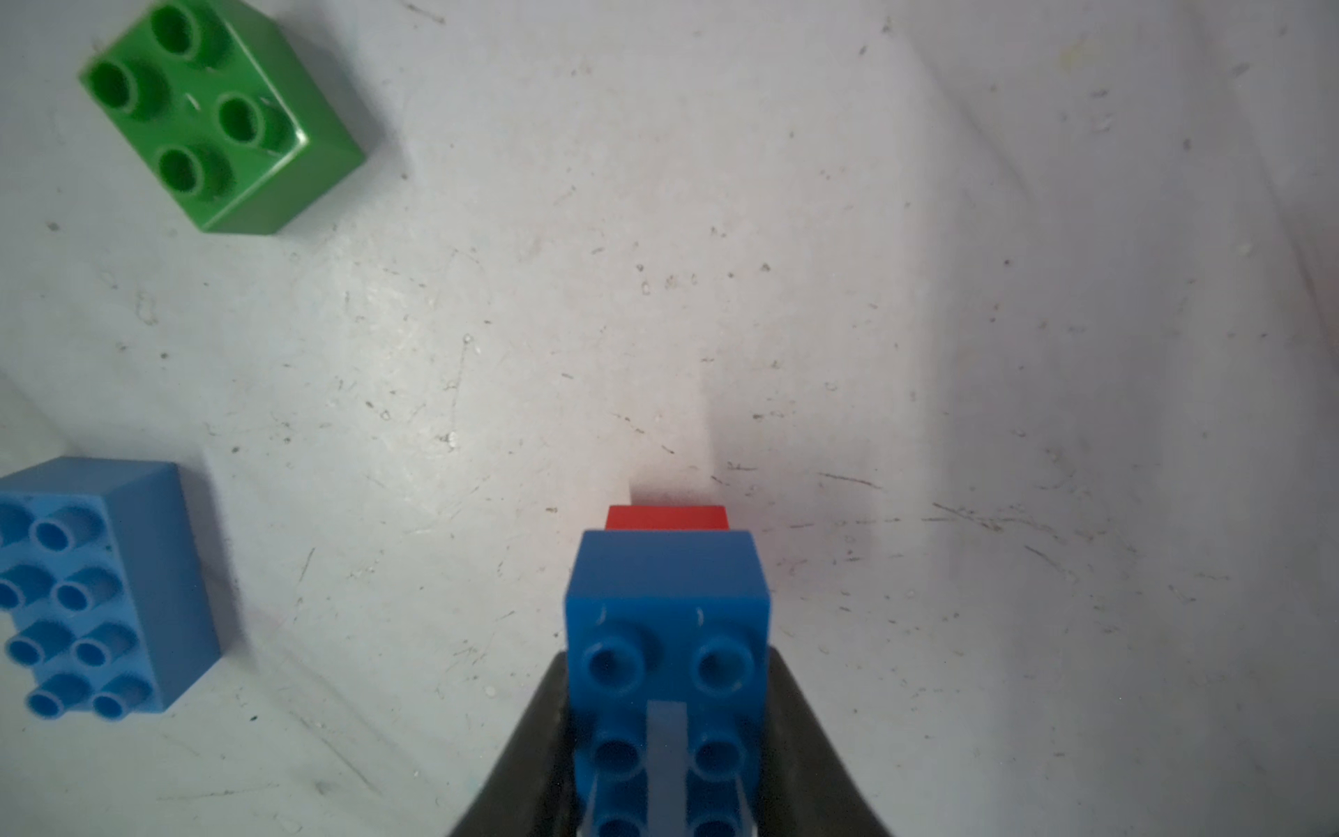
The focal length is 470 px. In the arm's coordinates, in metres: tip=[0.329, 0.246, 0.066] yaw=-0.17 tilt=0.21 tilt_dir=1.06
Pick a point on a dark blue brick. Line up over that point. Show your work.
Dark blue brick: pixel (666, 616)
Spot straight below the gripper: (665, 677)
Error right in the image ≈ -0.001 m
Error up in the image ≈ 0.025 m
Image right, in the arm's axes = (cos(yaw), sin(yaw)) = (cos(-0.17), sin(-0.17)) = (0.986, -0.169)
Image up, in the arm's axes = (-sin(yaw), cos(yaw)) = (0.169, 0.986)
Move = error right · image right + error up · image up = -0.001 · (0.986, -0.169) + 0.025 · (0.169, 0.986) = (0.003, 0.025) m
Goal = tip + move = (0.329, 0.246) + (0.003, 0.025) = (0.332, 0.271) m
Length of the move = √(0.003² + 0.025²) = 0.025 m
Lined up before the move (within 0.02 m)? 0.025 ≥ 0.02, so no
